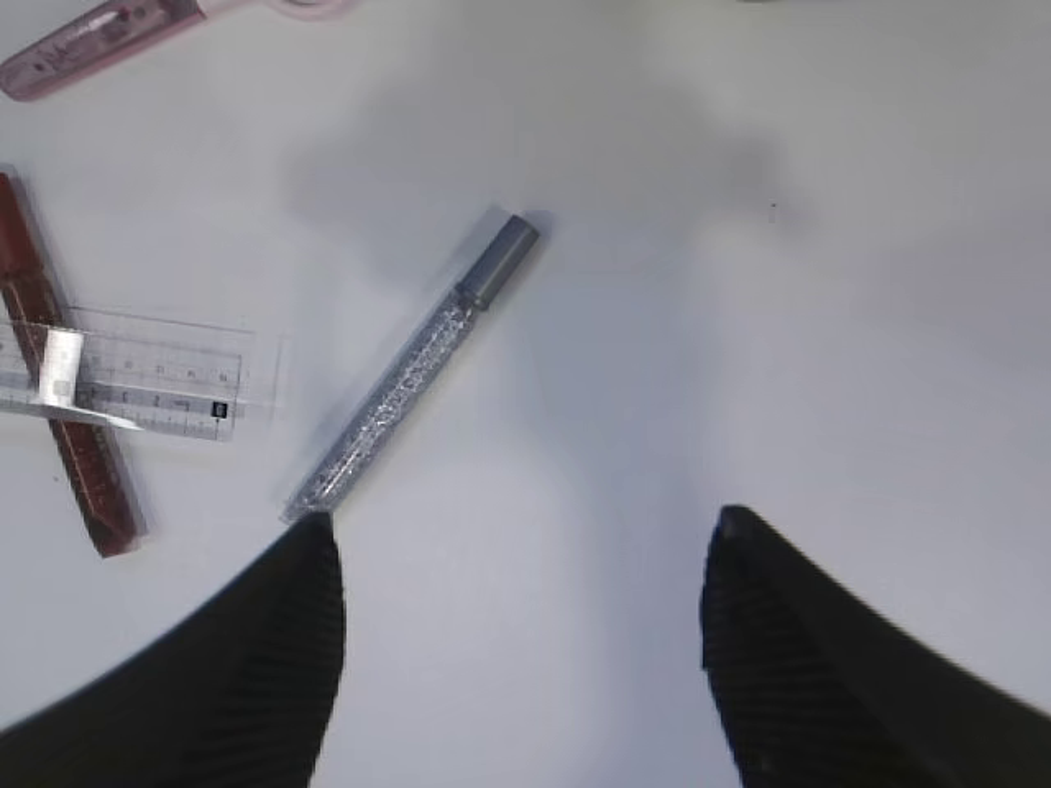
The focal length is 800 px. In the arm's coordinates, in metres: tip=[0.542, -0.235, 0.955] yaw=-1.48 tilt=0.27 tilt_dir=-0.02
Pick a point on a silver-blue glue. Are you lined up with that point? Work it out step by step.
Silver-blue glue: at (413, 370)
Where the gripper would land: (498, 365)
Error right in the image ≈ -0.029 m
Error up in the image ≈ 0.001 m
Image right, in the arm's axes = (cos(yaw), sin(yaw)) = (cos(-1.48), sin(-1.48)) = (0.091, -0.996)
Image up, in the arm's axes = (-sin(yaw), cos(yaw)) = (0.996, 0.091)
Move = error right × image right + error up × image up = -0.029 × (0.091, -0.996) + 0.001 × (0.996, 0.091) = (-0.002, 0.029) m
Target = tip + move = (0.542, -0.235) + (-0.002, 0.029) = (0.540, -0.206) m
Length of the move = √((-0.002)² + 0.029²) = 0.029 m
Lined up (within 0.02 m)? 0.029 ≥ 0.02, so no
